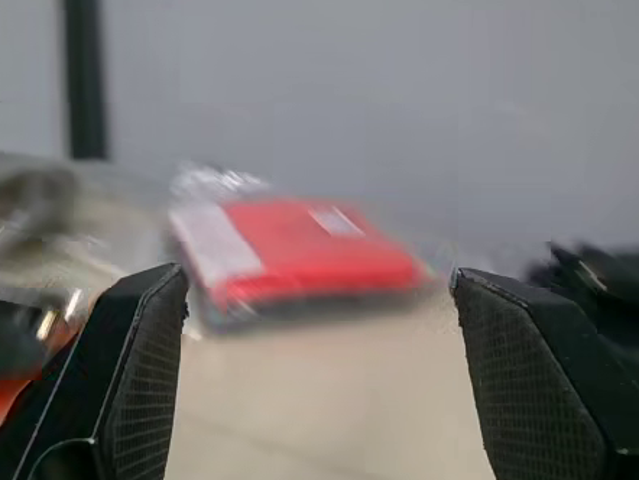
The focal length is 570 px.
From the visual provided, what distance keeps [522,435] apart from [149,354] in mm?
50

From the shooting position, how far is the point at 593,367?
6.8 centimetres

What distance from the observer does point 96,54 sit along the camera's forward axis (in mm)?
894

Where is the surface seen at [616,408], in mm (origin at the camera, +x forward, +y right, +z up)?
(62, 31, -18)

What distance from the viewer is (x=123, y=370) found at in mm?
63

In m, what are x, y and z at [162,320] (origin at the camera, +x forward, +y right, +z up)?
(0.080, -0.023, -0.012)

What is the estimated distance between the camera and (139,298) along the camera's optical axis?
0.075 metres

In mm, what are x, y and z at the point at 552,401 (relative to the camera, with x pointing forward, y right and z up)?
(69, 27, -19)

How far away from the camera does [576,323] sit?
0.076 m

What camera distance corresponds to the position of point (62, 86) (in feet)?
3.061

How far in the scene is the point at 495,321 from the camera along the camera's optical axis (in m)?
0.087

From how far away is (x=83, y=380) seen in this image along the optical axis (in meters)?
0.061

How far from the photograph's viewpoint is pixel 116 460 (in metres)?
0.060
